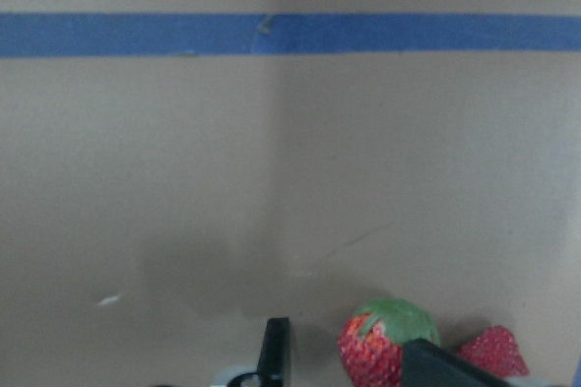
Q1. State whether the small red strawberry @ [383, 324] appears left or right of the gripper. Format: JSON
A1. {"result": "right"}

